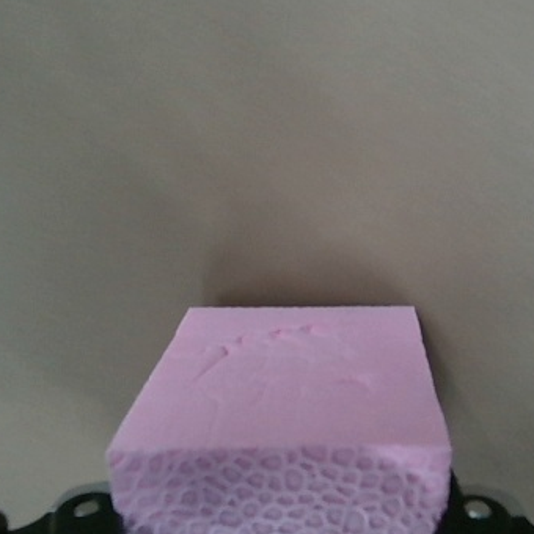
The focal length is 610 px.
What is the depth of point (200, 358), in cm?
13.4
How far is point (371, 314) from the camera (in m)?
0.15
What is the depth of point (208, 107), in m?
0.15
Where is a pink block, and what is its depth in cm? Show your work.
Pixel: (280, 448)
Opposite edges: (109, 460), (449, 460)
Size in pixels = 449 − 109 = 340 px
True size ≈ 5.9 cm
Distance = focal length × true size ÷ size in pixels = 610 × 5.9 ÷ 340 = 10.6 cm
